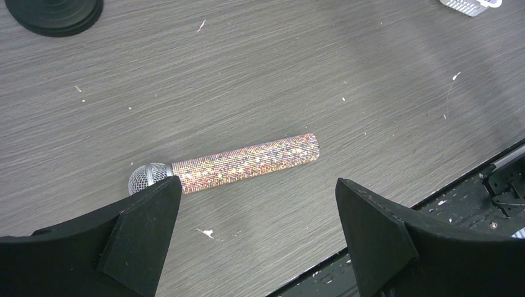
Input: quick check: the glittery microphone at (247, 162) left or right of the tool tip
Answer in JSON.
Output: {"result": "left"}
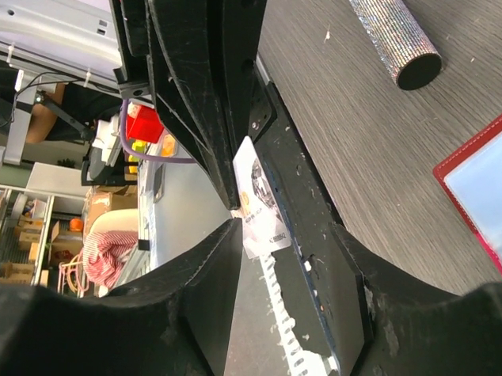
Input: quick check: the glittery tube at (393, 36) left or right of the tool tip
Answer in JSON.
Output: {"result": "right"}
